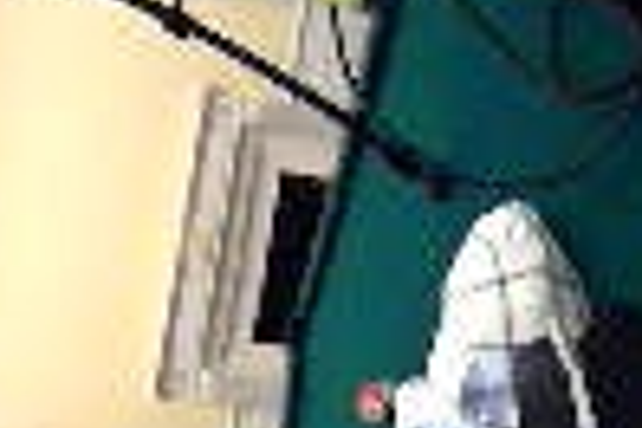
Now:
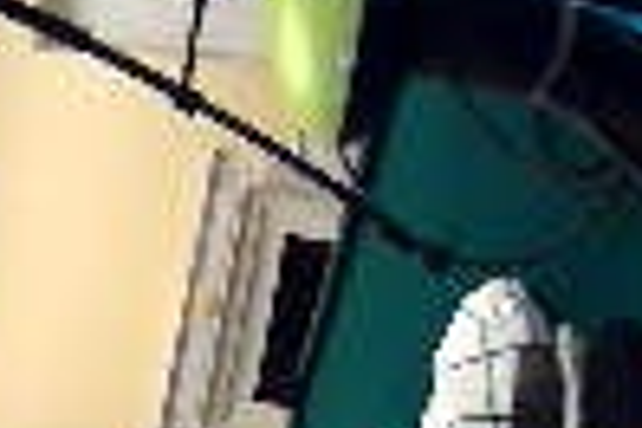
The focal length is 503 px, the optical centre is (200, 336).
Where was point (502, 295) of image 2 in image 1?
[514, 217]
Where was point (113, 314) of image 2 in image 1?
[108, 258]
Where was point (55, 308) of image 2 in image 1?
[48, 253]
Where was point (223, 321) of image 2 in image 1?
[219, 263]
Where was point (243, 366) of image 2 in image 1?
[240, 307]
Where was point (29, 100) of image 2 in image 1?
[14, 51]
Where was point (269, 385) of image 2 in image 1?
[267, 326]
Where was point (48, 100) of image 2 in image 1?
[33, 42]
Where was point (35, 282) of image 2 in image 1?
[27, 228]
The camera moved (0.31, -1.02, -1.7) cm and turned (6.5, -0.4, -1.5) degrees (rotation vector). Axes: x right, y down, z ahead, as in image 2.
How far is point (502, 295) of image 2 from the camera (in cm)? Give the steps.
Same point in image 1: (514, 217)
Lens distortion: too large to triangulate
Depth ≈ 35.2 cm
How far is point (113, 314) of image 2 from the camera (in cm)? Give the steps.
Same point in image 1: (108, 258)
Lens distortion: small
Corrected for the turn = (108, 258) rotated by (-6.5, 0.4, 1.5) degrees = (114, 313)
Disparity in x = 114 - 113 = 1 px, too small to triangulate
Depth ≈ 307.2 cm
